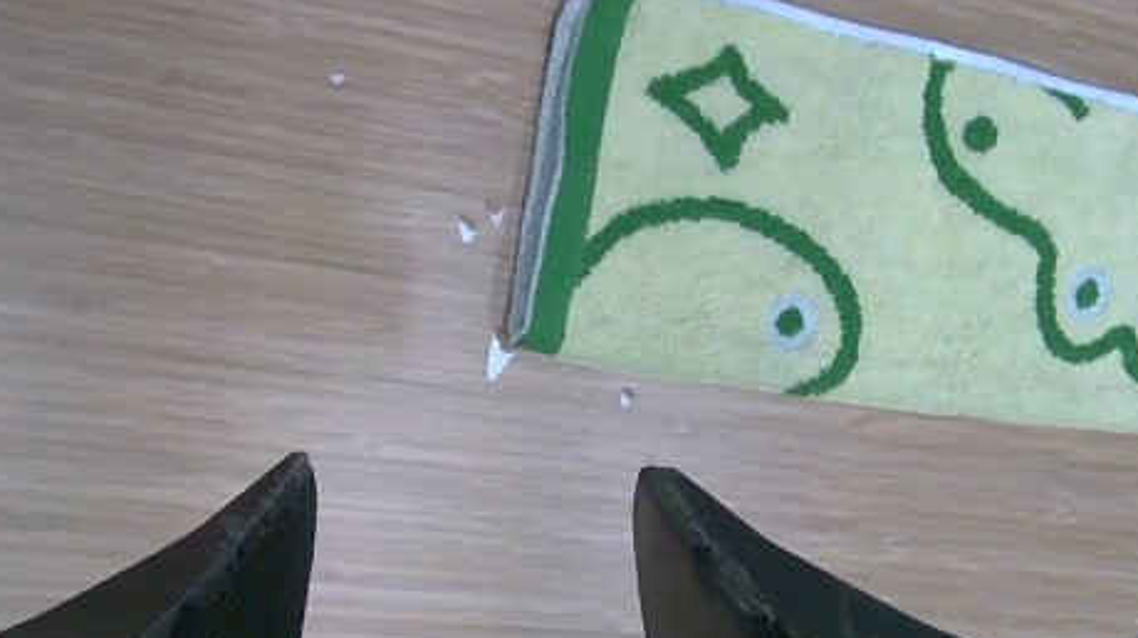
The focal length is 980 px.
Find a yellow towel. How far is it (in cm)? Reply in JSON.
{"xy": [802, 204], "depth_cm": 32.3}
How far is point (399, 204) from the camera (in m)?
0.299
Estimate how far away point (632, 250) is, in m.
0.315
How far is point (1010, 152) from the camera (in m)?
0.331
